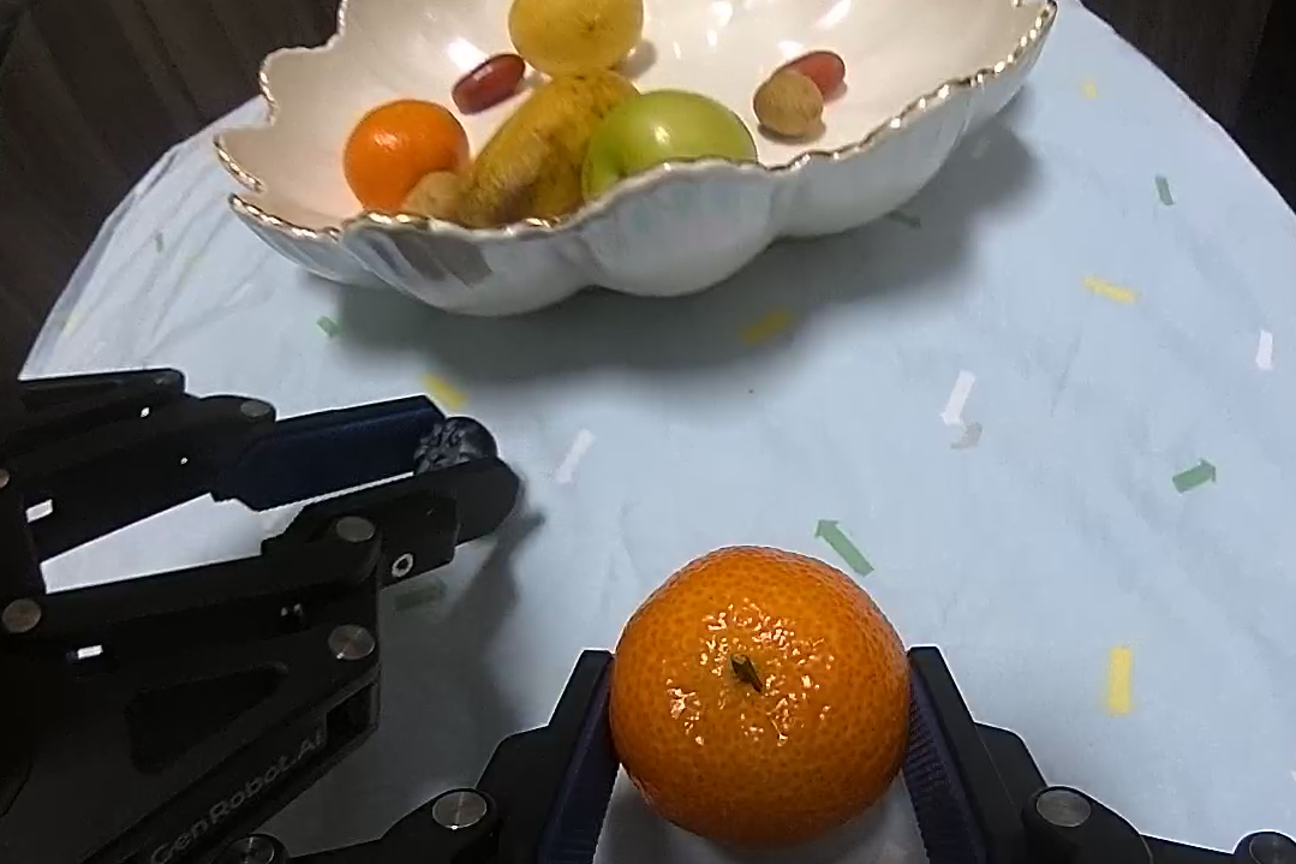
1. open gripper how much for the orange tangerine at (763, 714)? Roughly is fine.
Roughly 4 centimeters
